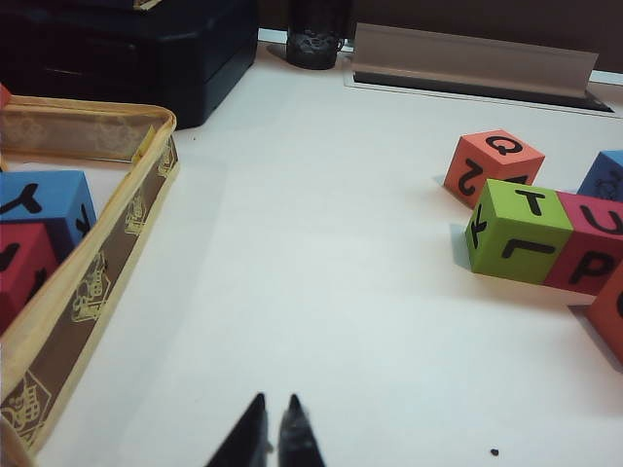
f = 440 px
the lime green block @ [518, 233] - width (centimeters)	6.7
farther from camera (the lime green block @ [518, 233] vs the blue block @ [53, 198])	lime green block
